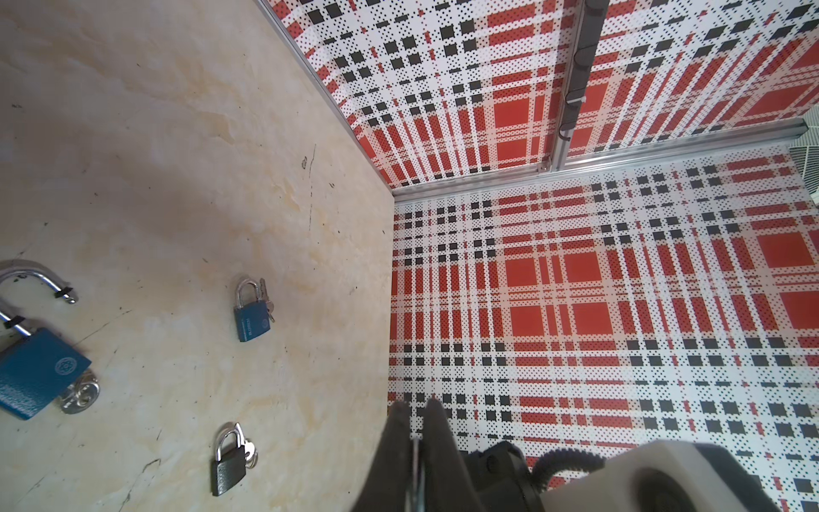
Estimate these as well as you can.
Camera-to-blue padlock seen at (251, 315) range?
0.323 meters.

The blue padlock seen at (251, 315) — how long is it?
0.063 meters.

